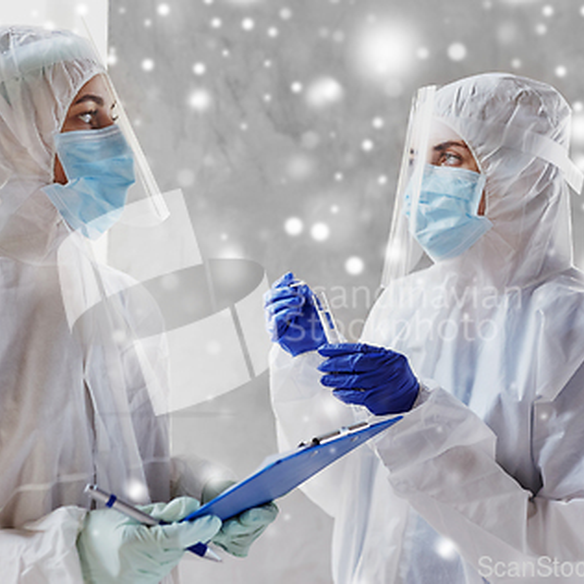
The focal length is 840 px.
- the blue clipboard observed depth: 85.2 cm
- the blue latex glove at [370, 377] camera distance: 98.4 cm
- the green latex glove at [239, 523] depth estimate: 92.9 cm
- the pen depth estimate: 85.8 cm
- the blue medical face mask at [93, 178] camera distance: 96.4 cm
